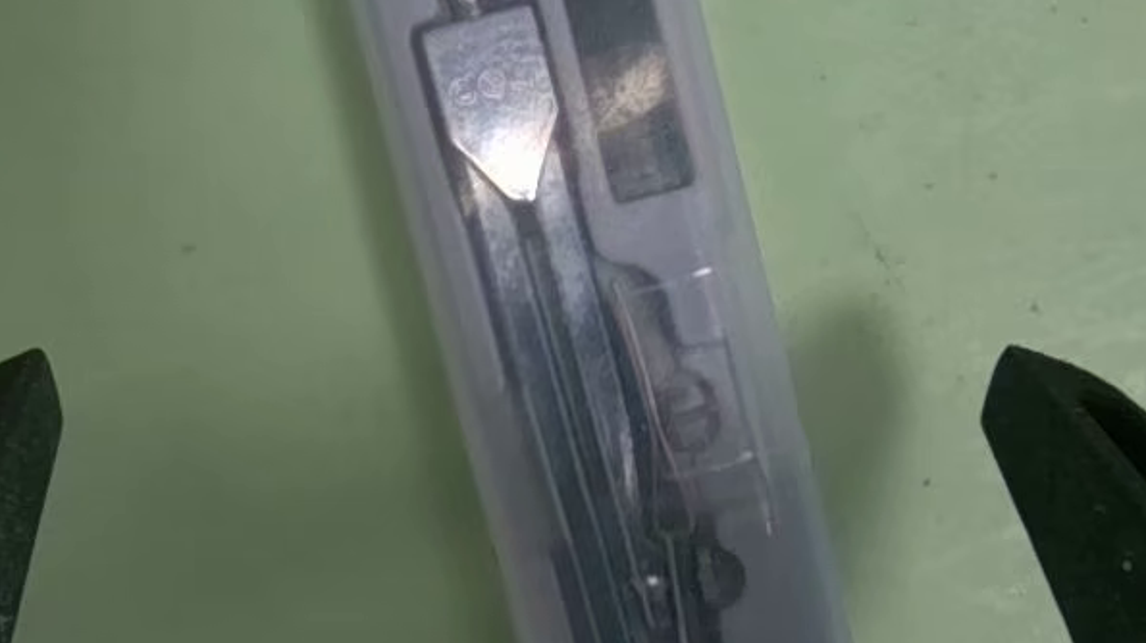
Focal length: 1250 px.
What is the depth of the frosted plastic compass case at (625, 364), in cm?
14.1
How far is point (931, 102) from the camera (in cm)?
14.4
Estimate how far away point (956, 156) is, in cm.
14.4
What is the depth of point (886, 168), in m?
0.145
